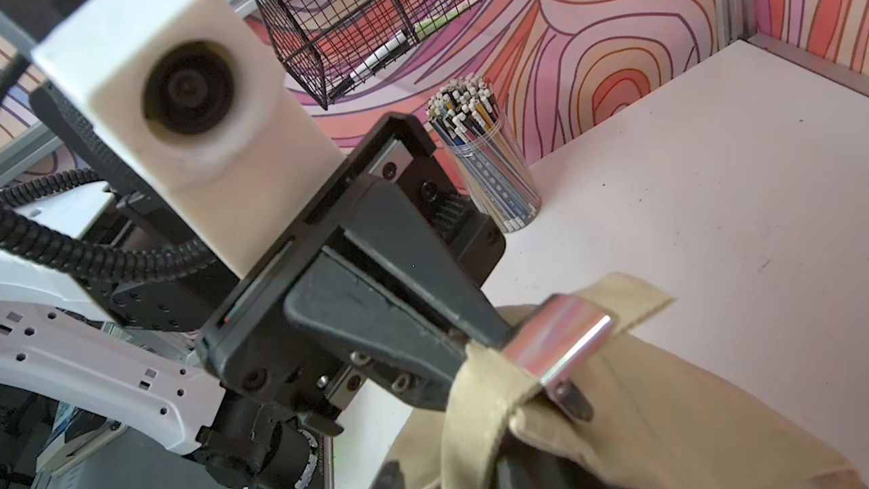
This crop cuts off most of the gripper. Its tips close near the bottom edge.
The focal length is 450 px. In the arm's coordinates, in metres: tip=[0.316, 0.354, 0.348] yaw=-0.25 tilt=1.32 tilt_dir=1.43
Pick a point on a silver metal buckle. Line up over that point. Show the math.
Silver metal buckle: at (565, 342)
Going straight down, the gripper lands at: (457, 483)
Error right in the picture ≈ 0.029 m
Error up in the picture ≈ 0.021 m
Picture right, in the arm's axes = (cos(yaw), sin(yaw)) = (cos(-0.25), sin(-0.25)) = (0.969, -0.247)
Picture up, in the arm's axes = (-sin(yaw), cos(yaw)) = (0.247, 0.969)
Move = error right × picture right + error up × picture up = 0.029 × (0.969, -0.247) + 0.021 × (0.247, 0.969) = (0.033, 0.013) m
New position = tip + move = (0.316, 0.354) + (0.033, 0.013) = (0.349, 0.367) m
Distance to move = √(0.033² + 0.013²) = 0.035 m
Lined up to begin with (within 0.02 m)? 0.035 ≥ 0.02, so no
